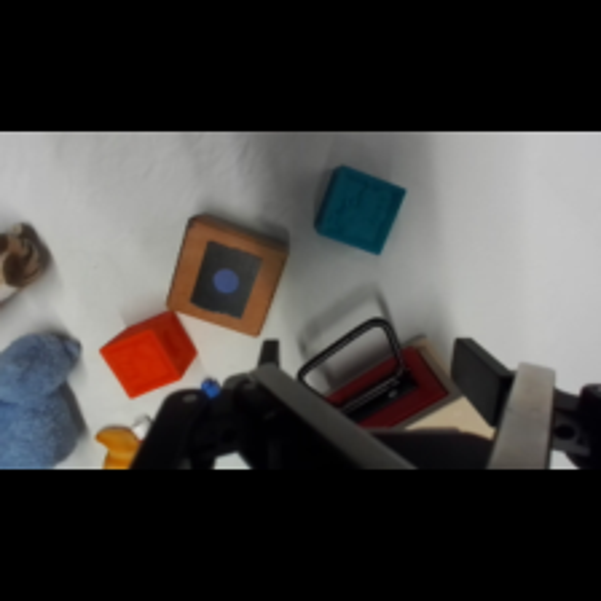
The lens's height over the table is 12.5 inches.
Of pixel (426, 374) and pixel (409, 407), pixel (426, 374) is lower.
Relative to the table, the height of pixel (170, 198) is 0.0 inches.
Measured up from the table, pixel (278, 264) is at 1.5 inches.
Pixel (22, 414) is 1.9 inches above the table.
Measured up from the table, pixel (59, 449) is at 1.6 inches.
